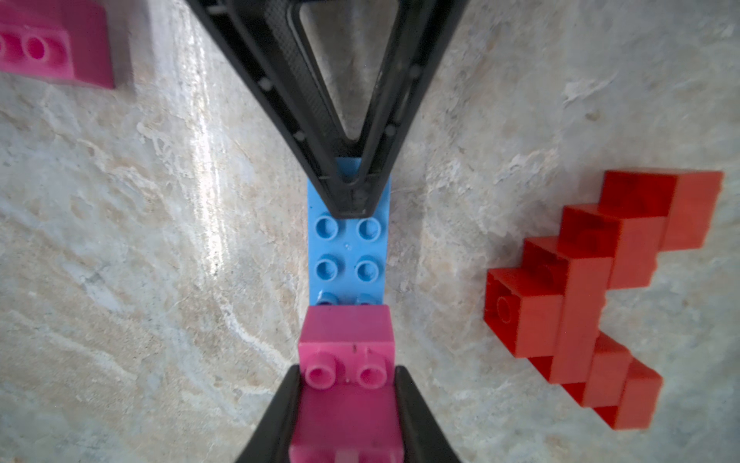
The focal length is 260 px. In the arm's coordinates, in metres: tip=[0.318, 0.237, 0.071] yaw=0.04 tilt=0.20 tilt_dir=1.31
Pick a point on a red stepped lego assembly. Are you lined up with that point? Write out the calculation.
Red stepped lego assembly: pixel (580, 288)
Spot straight below the gripper: (355, 380)
Gap right in the picture: about 0.104 m
Gap up in the picture: about 0.020 m
Picture right, in the arm's axes = (cos(yaw), sin(yaw)) = (cos(0.04), sin(0.04)) = (0.999, 0.040)
Picture up, in the arm's axes = (-sin(yaw), cos(yaw)) = (-0.040, 0.999)
Move = gap right * picture right + gap up * picture up = 0.104 * (0.999, 0.040) + 0.020 * (-0.040, 0.999) = (0.103, 0.024) m
Goal = tip + move = (0.318, 0.237) + (0.103, 0.024) = (0.421, 0.261) m
Distance to move = sqrt(0.103^2 + 0.024^2) = 0.106 m
Lined up (within 0.02 m)? 0.106 >= 0.02, so no
